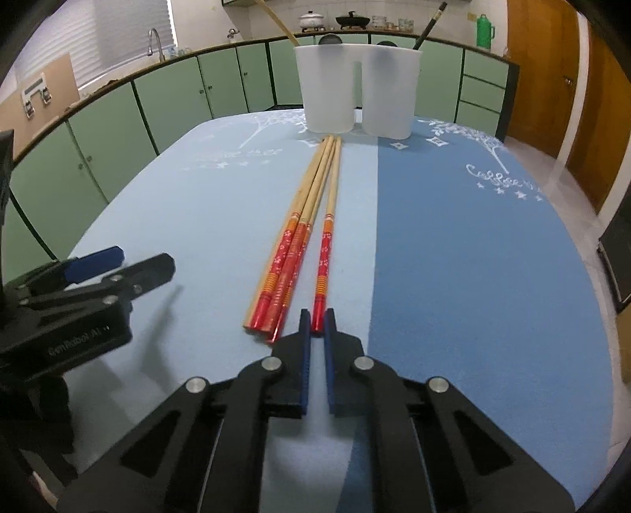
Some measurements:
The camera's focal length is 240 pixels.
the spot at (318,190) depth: 0.192 meters
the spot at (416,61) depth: 0.185 meters
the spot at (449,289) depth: 0.132 meters
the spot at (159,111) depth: 1.013 meters
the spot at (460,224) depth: 0.167 meters
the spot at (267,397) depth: 0.066 meters
